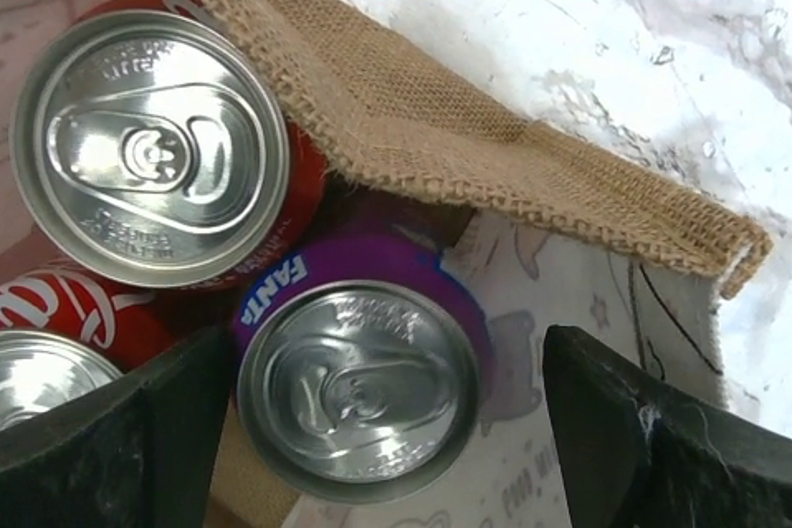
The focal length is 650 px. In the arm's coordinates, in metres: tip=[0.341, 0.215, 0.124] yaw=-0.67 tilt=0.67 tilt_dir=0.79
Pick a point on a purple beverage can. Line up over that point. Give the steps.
Purple beverage can: at (366, 345)
Spot straight below the gripper: (388, 336)
Error right in the image: about -0.005 m
Error up in the image: about 0.002 m
Image right, in the arm's axes = (cos(yaw), sin(yaw)) = (cos(-0.67), sin(-0.67)) = (0.784, -0.621)
Image up, in the arm's axes = (-sin(yaw), cos(yaw)) = (0.621, 0.784)
Move = error right * image right + error up * image up = -0.005 * (0.784, -0.621) + 0.002 * (0.621, 0.784) = (-0.003, 0.005) m
Goal = tip + move = (0.341, 0.215) + (-0.003, 0.005) = (0.338, 0.220) m
Length of the move = sqrt((-0.003)^2 + 0.005^2) = 0.006 m
Lined up to begin with (within 0.02 m)? 0.006 < 0.02, so yes
